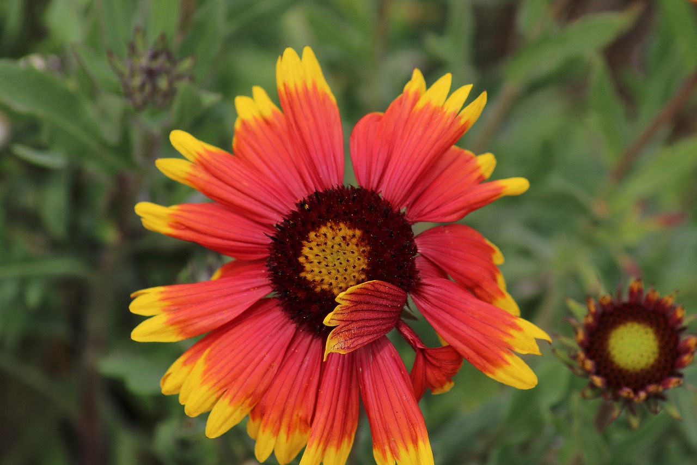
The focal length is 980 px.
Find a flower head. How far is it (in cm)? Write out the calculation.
Location: (150, 72)
Edge pixels: (108, 56), (190, 79)
Size in pixels = sqrt((190 - 108)**2 + (79 - 56)**2) = 85 px
True size ~ 1.7 cm
Distance = focal length * true size / size in pixels = 980 * 1.7 / 85 = 19.6 cm
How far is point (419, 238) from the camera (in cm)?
17.2
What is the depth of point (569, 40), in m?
0.238
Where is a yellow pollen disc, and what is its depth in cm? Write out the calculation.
Location: (335, 258)
Edge pixels: (314, 290), (354, 229)
Size in pixels = sqrt((354 - 314)**2 + (290 - 229)**2) = 73 px
True size ~ 1.2 cm
Distance = focal length * true size / size in pixels = 980 * 1.2 / 73 = 16.1 cm
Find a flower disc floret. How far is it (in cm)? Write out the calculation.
Location: (337, 252)
Edge pixels: (273, 287), (403, 216)
Size in pixels = sqrt((403 - 273)**2 + (287 - 216)**2) = 148 px
True size ~ 2.5 cm
Distance = focal length * true size / size in pixels = 980 * 2.5 / 148 = 16.6 cm
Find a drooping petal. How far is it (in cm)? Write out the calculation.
Location: (480, 331)
Edge pixels: (418, 286), (537, 377)
Size in pixels = sqrt((537 - 418)**2 + (377 - 286)**2) = 150 px
True size ~ 2.4 cm
Distance = focal length * true size / size in pixels = 980 * 2.4 / 150 = 15.7 cm
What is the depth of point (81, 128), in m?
0.210
